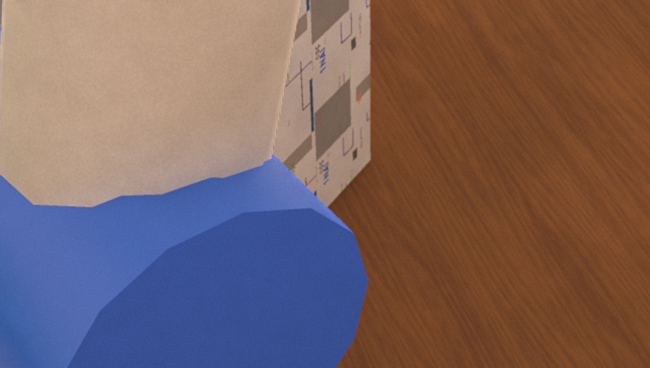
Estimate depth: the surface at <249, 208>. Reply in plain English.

The distance from the camera to the surface at <249, 208> is 382 millimeters.

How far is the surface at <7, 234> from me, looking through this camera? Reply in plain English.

In this image, the depth of the surface at <7, 234> is roughly 399 millimeters.

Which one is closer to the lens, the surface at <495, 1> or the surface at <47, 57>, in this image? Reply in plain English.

Looking at the surface at <495, 1> and the surface at <47, 57>, the camera sits closer to the surface at <47, 57>.

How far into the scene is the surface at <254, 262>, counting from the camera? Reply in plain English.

In this image, the depth of the surface at <254, 262> is roughly 394 millimeters.

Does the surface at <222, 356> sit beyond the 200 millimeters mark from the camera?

yes

